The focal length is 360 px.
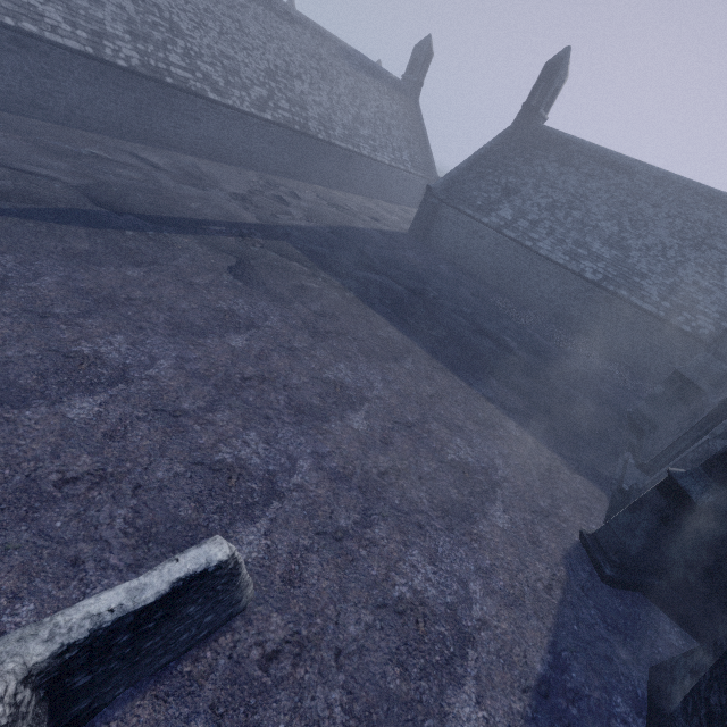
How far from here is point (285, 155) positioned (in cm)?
2408

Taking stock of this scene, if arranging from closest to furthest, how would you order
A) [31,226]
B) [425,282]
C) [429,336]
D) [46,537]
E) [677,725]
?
[46,537] → [677,725] → [31,226] → [429,336] → [425,282]

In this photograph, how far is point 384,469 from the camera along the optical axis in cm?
689

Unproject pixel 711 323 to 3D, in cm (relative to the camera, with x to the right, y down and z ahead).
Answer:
(1613, -187, 1684)

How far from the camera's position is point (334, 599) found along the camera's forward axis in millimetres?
4750

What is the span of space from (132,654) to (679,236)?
26193mm

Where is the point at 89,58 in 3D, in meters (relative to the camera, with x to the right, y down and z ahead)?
(-11.51, -12.80, 15.25)

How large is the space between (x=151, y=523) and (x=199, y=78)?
22.6 metres

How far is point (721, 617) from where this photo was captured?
6.25 metres

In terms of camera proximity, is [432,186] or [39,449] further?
[432,186]

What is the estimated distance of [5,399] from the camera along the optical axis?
17.1 ft

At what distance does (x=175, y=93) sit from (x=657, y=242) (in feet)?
84.8

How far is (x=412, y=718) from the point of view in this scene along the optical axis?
13.4 feet

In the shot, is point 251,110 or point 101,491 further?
point 251,110

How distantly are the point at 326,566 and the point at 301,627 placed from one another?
0.81 m

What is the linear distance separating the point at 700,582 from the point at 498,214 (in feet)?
66.7

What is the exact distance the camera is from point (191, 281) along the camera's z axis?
31.6ft

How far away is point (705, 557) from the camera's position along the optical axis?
245 inches

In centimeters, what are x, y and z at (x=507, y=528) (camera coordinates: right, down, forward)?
(272, 313, 688)

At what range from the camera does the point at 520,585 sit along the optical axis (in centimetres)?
599

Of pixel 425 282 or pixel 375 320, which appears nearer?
pixel 375 320

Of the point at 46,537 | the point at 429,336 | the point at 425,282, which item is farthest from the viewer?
the point at 425,282

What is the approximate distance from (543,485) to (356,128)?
2909 cm
